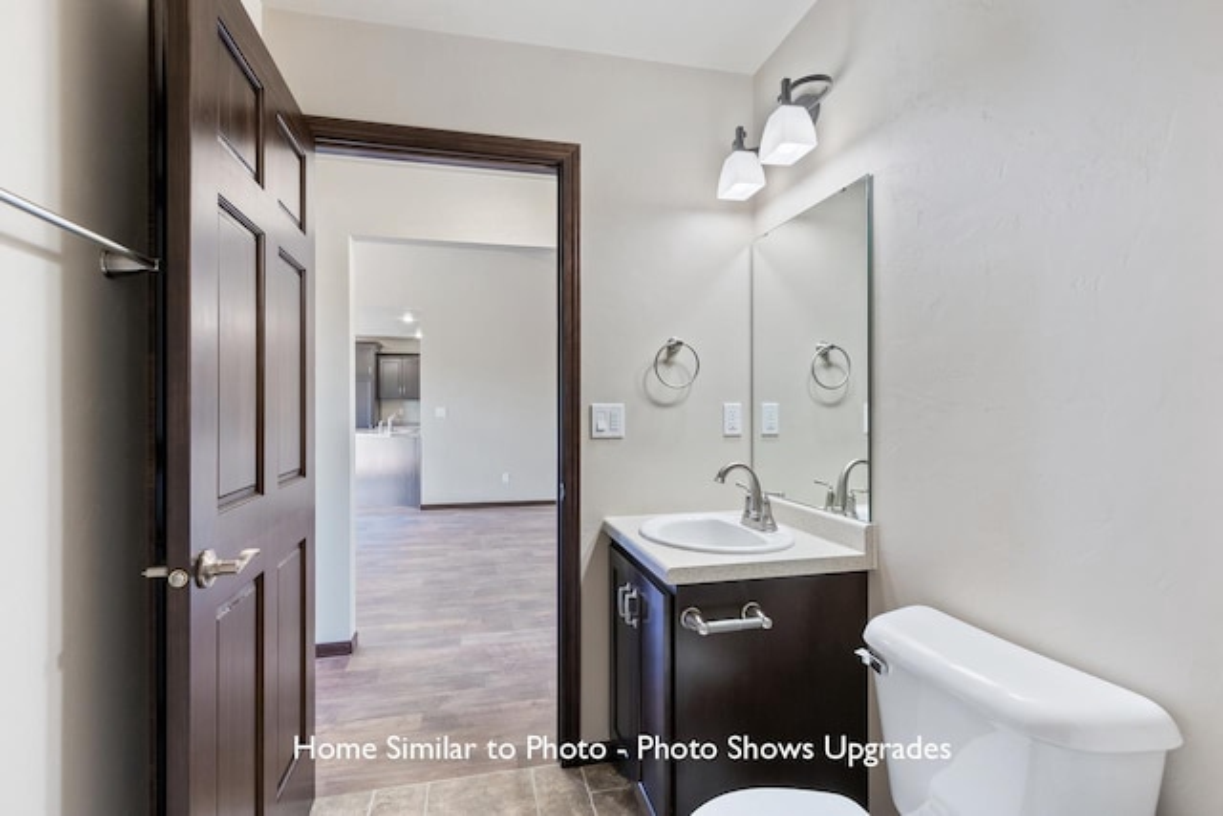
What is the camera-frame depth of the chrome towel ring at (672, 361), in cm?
212.3
